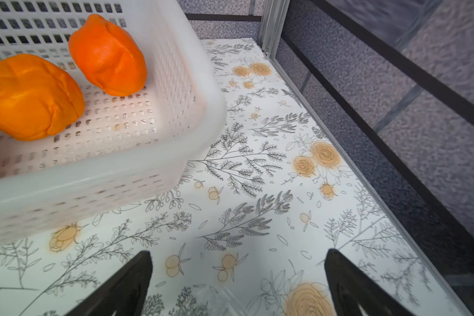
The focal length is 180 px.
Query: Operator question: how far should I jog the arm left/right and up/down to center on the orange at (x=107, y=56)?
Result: The horizontal and vertical correction to target the orange at (x=107, y=56) is 0.140 m to the left and 0.094 m up.
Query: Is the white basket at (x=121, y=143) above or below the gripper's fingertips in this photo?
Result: In the photo, the white basket at (x=121, y=143) is above the gripper's fingertips.
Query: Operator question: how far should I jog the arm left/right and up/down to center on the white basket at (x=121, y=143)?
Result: The horizontal and vertical correction to target the white basket is 0.132 m to the left and 0.012 m up.
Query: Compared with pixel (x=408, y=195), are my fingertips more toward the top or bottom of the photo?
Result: The fingertips are closer to the bottom edge than pixel (x=408, y=195).
